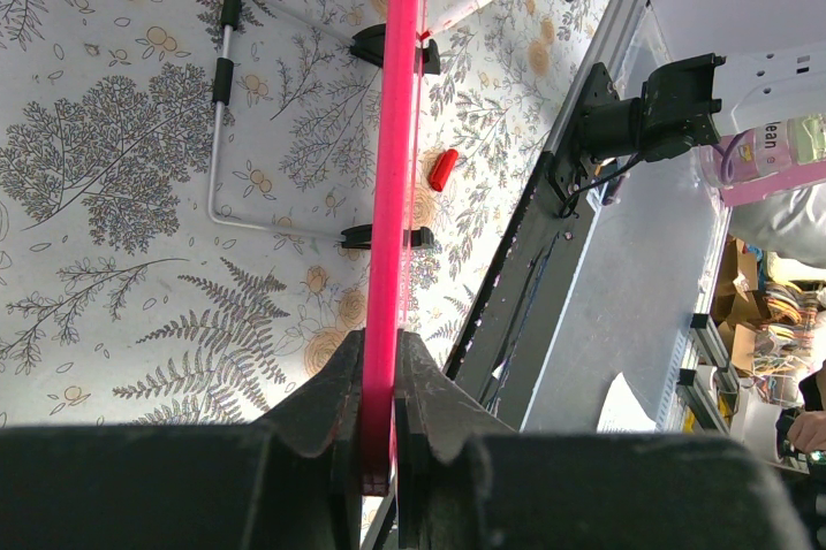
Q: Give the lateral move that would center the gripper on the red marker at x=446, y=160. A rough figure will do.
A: 0.05 m right
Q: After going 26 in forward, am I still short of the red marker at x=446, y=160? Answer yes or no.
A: no
